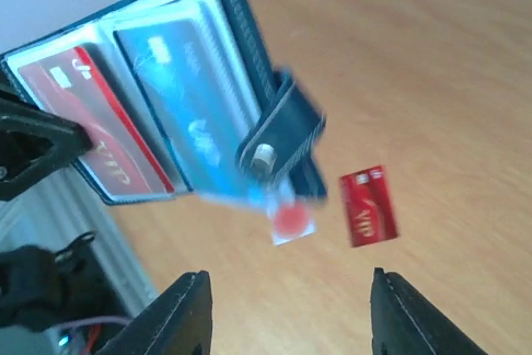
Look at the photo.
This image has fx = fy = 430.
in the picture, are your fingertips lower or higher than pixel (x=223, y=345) higher
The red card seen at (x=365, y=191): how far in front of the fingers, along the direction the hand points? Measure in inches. 13.7
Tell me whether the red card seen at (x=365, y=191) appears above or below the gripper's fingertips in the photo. above
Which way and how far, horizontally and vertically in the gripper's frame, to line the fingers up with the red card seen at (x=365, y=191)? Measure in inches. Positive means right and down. (3.3, 7.6)
